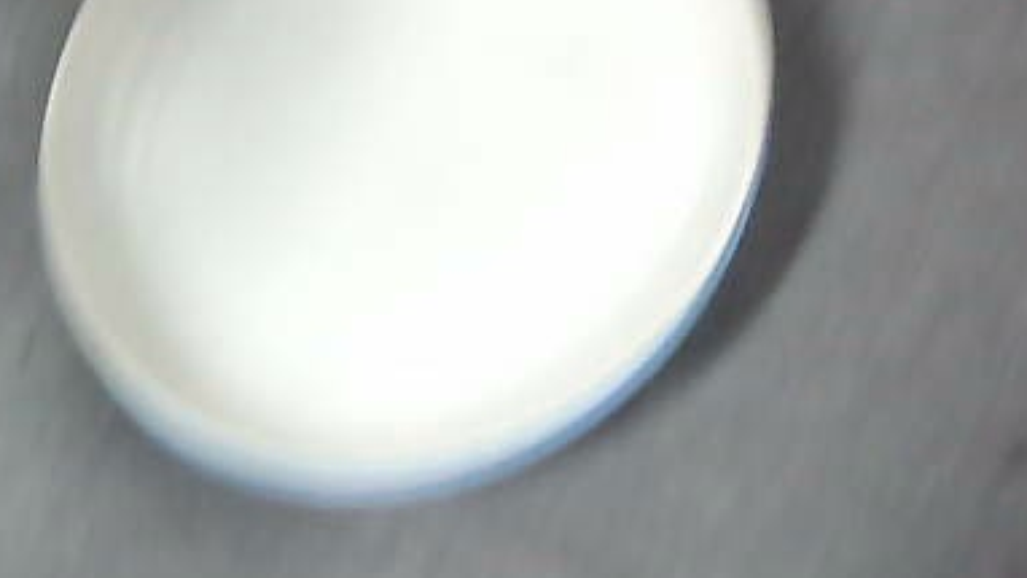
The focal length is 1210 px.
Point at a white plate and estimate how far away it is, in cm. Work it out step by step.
Pixel: (401, 133)
Edge pixels: (41, 150), (762, 150)
Apparent span = 762 − 41 = 721 px
Real span ≈ 20.2 cm
Depth = focal length × real span ÷ apparent span = 1210 × 20.2 ÷ 721 = 33.9 cm
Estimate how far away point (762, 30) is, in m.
0.29
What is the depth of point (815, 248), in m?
0.30
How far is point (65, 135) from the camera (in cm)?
35.9
